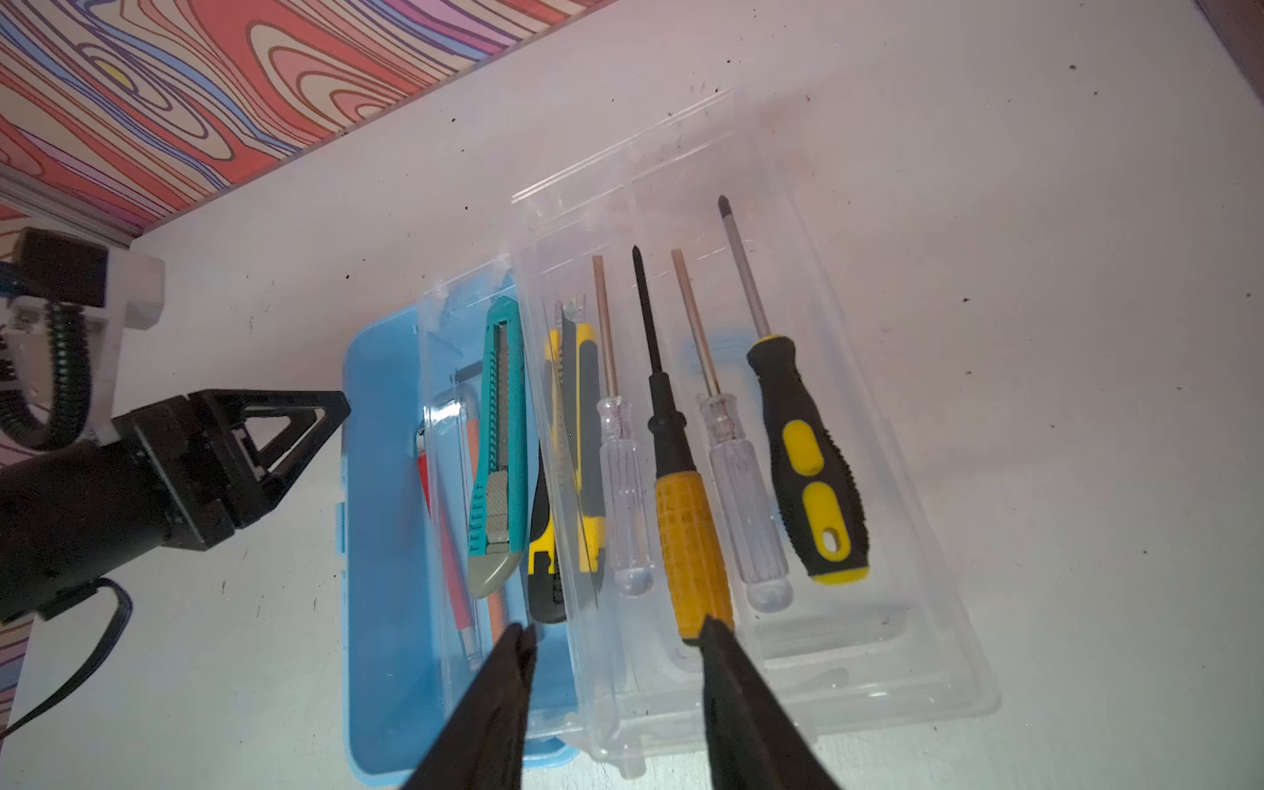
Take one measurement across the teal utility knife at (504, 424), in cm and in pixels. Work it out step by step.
Physical size ≈ 15.4 cm
Edges: (494, 590), (512, 300)
Size in pixels = √((512 − 494)² + (590 − 300)²) = 291 px
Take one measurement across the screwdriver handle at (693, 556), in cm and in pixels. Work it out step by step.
Physical size ≈ 2.1 cm
Edges: (664, 563), (721, 550)
Size in pixels = √((721 − 664)² + (563 − 550)²) = 58 px
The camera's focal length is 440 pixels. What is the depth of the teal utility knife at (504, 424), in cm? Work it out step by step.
Distance = focal length × physical size ÷ size in pixels = 440 × 15.4 ÷ 291 = 23.3 cm
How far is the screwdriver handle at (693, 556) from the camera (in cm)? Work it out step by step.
Distance = focal length × physical size ÷ size in pixels = 440 × 2.1 ÷ 58 = 15.9 cm
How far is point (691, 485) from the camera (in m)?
0.167
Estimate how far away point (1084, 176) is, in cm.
25.4
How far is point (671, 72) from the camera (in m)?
0.382
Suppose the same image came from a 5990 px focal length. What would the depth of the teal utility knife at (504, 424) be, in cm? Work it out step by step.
Distance = focal length × physical size ÷ size in pixels = 5990 × 15.4 ÷ 291 = 317.0 cm
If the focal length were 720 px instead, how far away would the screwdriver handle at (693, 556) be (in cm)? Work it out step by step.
Distance = focal length × physical size ÷ size in pixels = 720 × 2.1 ÷ 58 = 26.1 cm
